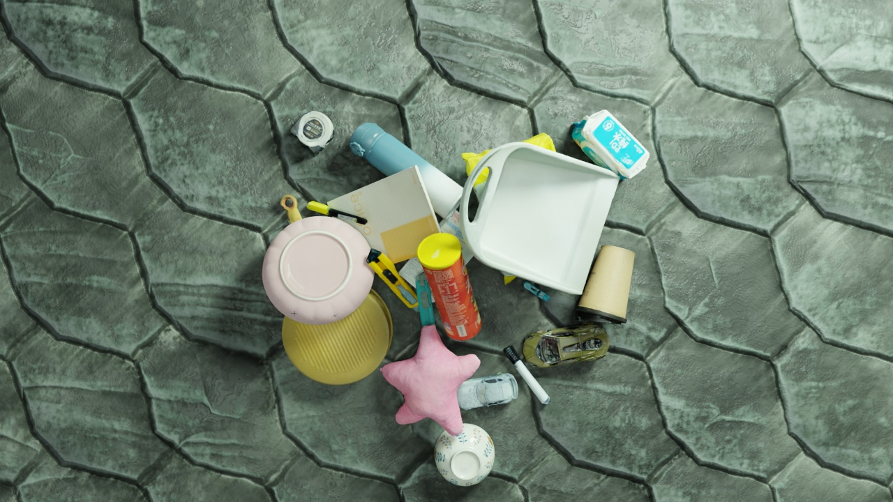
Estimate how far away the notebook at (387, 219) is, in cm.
110.4
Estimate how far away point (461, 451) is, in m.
1.138
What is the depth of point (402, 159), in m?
1.079
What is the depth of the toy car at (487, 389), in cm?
117.4
